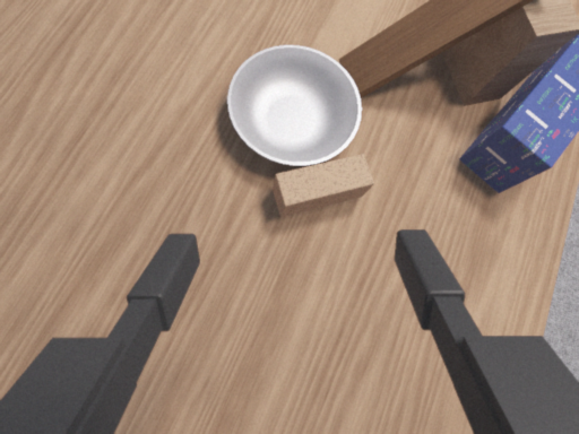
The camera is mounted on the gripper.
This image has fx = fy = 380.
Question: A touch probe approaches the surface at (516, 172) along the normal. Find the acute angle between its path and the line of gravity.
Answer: 90°

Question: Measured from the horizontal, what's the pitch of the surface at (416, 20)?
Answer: 43°

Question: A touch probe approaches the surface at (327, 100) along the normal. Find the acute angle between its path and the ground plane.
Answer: 58°

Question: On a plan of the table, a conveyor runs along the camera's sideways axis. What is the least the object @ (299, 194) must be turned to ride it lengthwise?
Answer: 17°

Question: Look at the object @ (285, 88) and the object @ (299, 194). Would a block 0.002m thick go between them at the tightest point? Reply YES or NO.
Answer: YES

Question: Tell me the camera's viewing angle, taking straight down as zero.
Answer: 16°

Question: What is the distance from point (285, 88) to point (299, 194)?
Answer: 0.162m

